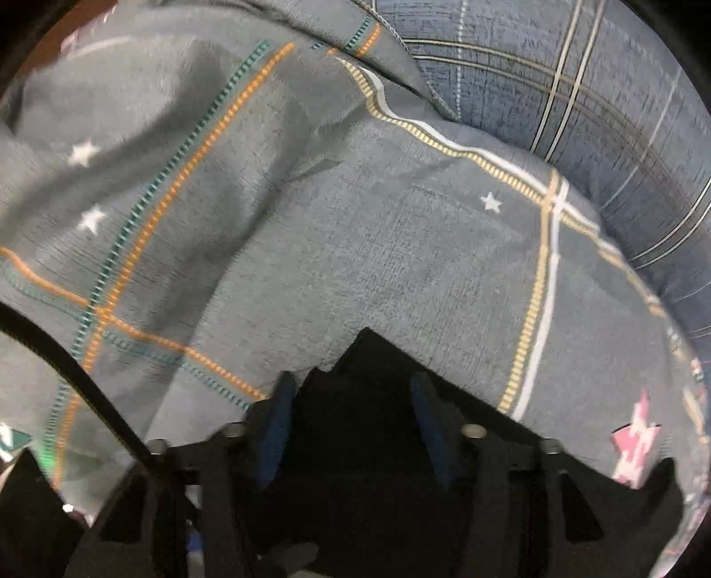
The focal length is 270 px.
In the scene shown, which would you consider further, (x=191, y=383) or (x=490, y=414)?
(x=191, y=383)

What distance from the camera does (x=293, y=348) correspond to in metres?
0.135

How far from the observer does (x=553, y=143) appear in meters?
0.140

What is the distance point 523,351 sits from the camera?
128 mm

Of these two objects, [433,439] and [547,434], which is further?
[547,434]

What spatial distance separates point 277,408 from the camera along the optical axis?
9.0 cm

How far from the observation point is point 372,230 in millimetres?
148

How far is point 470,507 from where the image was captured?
4.7 centimetres

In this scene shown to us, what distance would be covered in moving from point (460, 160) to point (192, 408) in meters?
0.234

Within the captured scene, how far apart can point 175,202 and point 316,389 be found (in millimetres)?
114

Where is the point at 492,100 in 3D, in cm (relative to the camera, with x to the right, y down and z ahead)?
(10.9, -15.7, 14.5)

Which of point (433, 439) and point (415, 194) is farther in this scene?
point (415, 194)

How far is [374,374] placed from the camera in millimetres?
126

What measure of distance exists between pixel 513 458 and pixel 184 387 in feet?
0.533

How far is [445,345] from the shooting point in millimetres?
132

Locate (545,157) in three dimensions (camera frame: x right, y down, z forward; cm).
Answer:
(15.7, -11.9, 15.5)

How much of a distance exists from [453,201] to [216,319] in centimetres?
15.7

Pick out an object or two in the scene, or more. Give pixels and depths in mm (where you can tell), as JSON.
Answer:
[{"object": "pink star", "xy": [636, 445]}, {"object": "blue plaid pillow", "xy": [600, 89]}, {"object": "grey bedspread", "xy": [311, 222], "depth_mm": 149}]
